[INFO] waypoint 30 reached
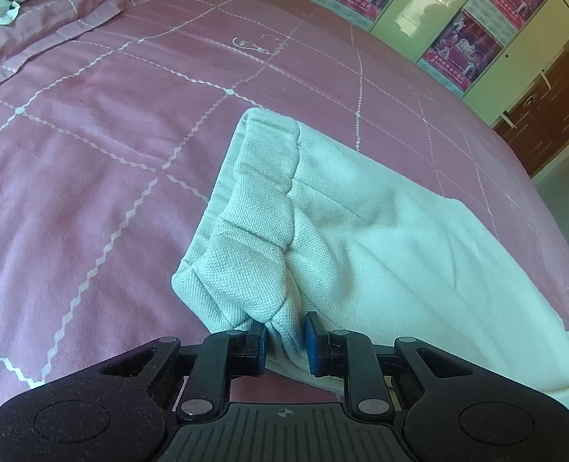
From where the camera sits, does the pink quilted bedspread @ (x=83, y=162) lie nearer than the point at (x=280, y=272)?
nope

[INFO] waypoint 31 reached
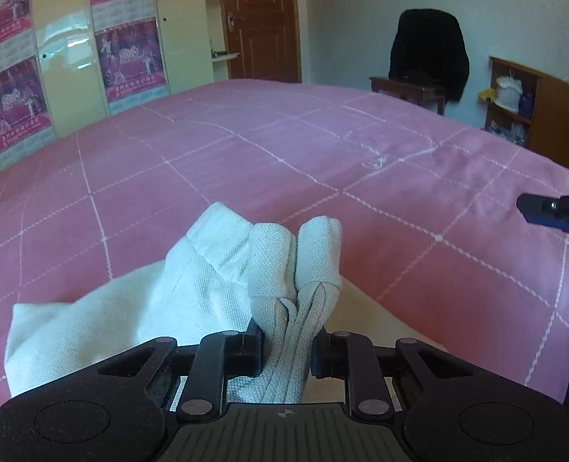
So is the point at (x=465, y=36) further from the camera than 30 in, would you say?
yep

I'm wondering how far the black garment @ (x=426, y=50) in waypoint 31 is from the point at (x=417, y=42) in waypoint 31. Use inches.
3.5 in

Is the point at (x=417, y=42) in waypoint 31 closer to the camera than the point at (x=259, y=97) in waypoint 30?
nope

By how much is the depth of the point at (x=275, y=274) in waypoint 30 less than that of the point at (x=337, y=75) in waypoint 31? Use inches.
97.8 in

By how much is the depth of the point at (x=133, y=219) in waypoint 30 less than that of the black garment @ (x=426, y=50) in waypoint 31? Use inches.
54.6 in

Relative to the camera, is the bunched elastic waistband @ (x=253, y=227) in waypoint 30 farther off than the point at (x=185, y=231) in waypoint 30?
nope

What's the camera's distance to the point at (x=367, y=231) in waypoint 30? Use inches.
8.4 in

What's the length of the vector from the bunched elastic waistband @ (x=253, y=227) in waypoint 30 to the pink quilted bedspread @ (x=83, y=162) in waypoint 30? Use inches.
5.1 in

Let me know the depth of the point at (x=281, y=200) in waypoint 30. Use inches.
6.4 in

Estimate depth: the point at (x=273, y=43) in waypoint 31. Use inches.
102.2 in

